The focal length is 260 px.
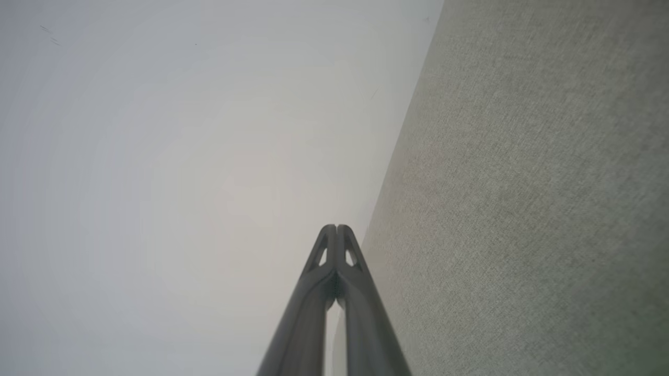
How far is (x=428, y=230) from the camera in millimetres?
243

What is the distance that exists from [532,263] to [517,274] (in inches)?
0.49

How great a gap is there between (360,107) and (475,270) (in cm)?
41.2

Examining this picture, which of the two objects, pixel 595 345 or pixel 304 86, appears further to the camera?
pixel 304 86

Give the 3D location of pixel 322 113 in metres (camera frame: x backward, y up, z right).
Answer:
(-0.513, 0.149, -0.021)

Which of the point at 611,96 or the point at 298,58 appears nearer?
the point at 611,96

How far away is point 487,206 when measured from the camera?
0.174 meters

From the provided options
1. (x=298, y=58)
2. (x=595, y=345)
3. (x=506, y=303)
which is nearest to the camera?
(x=595, y=345)

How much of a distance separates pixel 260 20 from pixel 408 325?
0.507m

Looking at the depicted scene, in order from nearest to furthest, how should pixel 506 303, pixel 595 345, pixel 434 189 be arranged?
pixel 595 345 → pixel 506 303 → pixel 434 189

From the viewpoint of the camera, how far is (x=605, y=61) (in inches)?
4.42

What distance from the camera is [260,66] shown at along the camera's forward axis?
0.465 meters

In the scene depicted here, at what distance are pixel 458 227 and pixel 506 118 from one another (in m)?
0.086

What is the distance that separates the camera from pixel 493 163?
174 mm

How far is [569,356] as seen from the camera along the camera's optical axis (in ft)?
0.381

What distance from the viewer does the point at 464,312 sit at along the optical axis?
0.184 meters

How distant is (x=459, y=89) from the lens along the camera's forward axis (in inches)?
8.93

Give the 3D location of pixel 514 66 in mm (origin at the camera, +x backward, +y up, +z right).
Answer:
(-167, 82, 120)

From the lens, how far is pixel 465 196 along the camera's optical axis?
0.647 feet

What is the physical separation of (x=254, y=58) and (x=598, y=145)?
483 mm

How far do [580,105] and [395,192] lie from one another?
0.752 ft

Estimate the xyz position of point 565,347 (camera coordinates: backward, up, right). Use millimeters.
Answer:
(-118, -77, 112)

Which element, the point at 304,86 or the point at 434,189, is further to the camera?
the point at 304,86
